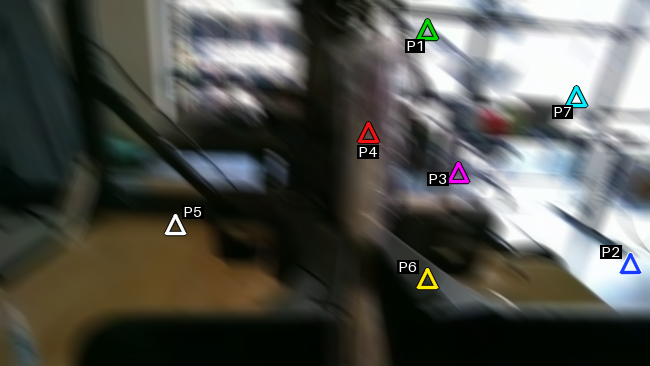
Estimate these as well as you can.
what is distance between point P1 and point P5 About 343cm apart.
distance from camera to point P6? That's 7cm.
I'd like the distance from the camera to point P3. Roughly 343cm from the viewpoint.
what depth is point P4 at Around 10cm.
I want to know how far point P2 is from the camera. That's 231cm.
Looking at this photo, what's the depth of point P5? I'd say 59cm.
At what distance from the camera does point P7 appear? Looks like 350cm.
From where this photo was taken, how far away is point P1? That's 334cm.
